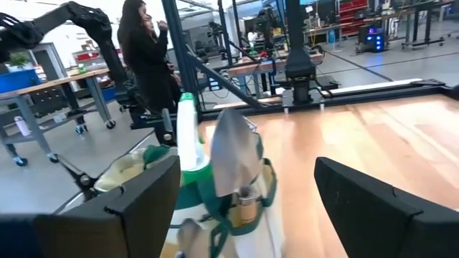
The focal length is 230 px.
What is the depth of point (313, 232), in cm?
29.6
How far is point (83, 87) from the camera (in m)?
4.120
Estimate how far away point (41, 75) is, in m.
3.147
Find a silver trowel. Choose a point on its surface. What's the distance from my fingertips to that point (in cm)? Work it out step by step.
Where the fingertips would meet: at (251, 167), depth ~ 10.9 cm
Silver trowel: at (237, 165), depth ~ 18.9 cm
Ahead = object depth - fingertip depth = 18.9 - 10.9 = 8.0 cm
Right of the fingertips ~ -0.4 cm
Down from the fingertips ~ 1.3 cm
Straight-line distance = sqrt(ahead**2 + right**2 + down**2) = sqrt(8.0**2 + (-0.4)**2 + 1.3**2) = 8.1 cm
